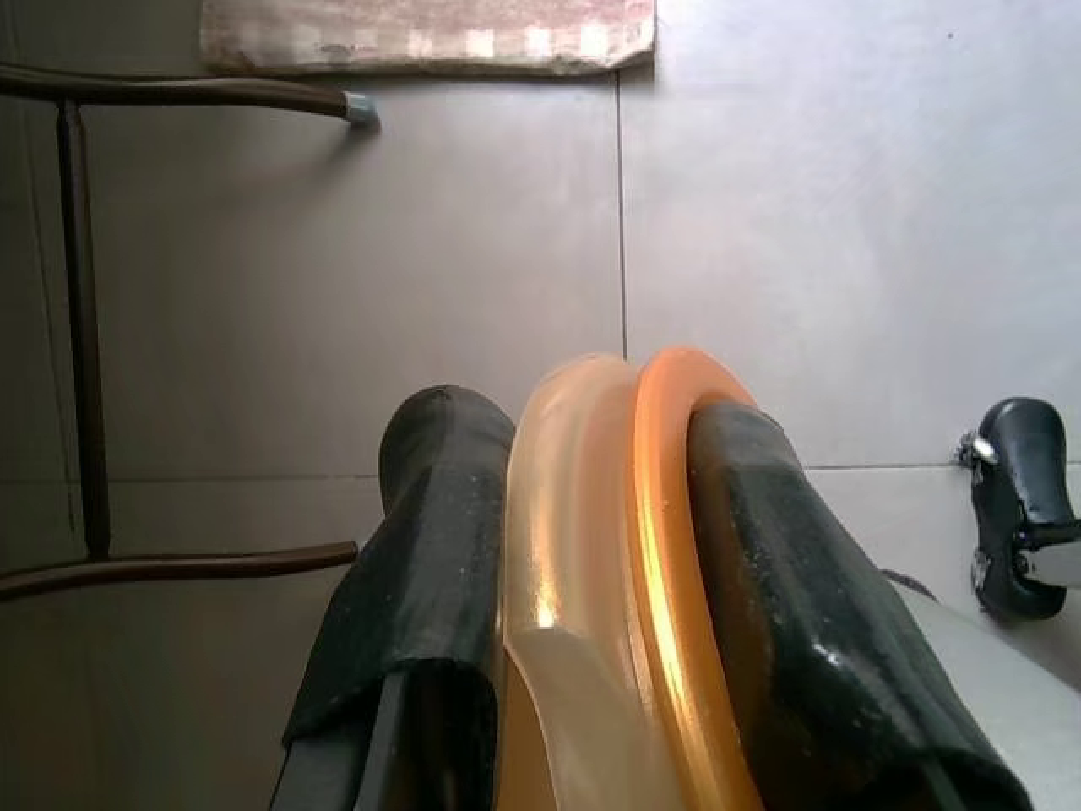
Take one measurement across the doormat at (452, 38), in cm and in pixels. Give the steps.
True size: about 42.4 cm
Edge pixels: (201, 38), (654, 38)
Size in the image = 654 - 201 = 453 px
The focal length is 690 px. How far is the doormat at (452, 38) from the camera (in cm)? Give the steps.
Depth = focal length * true size / size in the image = 690 * 42.4 / 453 = 64.6 cm
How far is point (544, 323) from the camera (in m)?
0.64
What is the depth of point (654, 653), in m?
0.06
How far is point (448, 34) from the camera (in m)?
0.62
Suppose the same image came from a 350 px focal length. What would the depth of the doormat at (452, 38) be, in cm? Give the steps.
Depth = focal length * true size / size in the image = 350 * 42.4 / 453 = 32.8 cm
